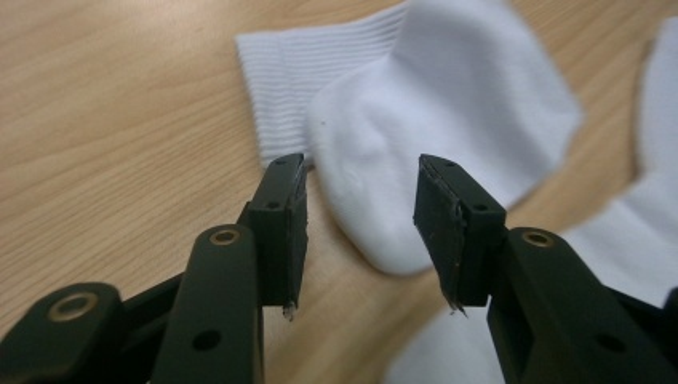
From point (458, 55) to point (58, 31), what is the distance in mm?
188

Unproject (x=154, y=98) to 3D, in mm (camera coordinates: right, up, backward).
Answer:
(-82, 41, -152)

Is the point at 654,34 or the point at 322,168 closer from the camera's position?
the point at 322,168

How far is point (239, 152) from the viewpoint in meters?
0.145

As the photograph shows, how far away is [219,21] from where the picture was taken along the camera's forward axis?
0.171m

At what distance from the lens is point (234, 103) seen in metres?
0.154

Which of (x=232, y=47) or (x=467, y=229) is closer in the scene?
(x=467, y=229)

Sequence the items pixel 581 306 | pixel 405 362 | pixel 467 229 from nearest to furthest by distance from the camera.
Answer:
pixel 581 306 → pixel 467 229 → pixel 405 362

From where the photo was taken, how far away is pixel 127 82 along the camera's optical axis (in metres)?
0.155

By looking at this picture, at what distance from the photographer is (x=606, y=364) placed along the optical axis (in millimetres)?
46

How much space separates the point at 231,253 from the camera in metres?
0.069

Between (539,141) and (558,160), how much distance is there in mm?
12

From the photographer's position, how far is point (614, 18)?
187mm

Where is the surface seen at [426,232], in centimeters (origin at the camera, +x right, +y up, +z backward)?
(2.5, -1.2, -9.9)

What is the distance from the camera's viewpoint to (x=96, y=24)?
0.166 metres

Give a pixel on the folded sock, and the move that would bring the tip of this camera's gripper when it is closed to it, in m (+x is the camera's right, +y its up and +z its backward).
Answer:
(446, 103), offset (0.038, 0.042, -0.044)

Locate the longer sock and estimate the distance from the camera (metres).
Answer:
(632, 240), 0.139 metres

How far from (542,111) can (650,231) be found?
65 mm

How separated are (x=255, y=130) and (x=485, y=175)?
0.100 m
